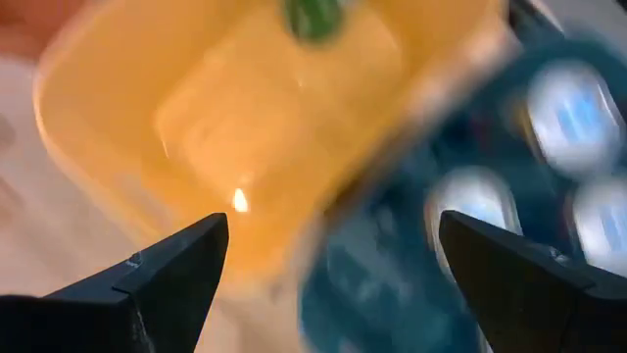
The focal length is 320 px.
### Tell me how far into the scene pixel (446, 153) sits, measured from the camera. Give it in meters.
0.232

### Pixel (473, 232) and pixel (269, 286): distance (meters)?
0.251

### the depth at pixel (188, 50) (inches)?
10.1

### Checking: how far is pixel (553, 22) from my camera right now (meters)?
0.316

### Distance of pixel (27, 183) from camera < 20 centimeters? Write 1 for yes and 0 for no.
0

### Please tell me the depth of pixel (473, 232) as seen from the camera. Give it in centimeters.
8.9

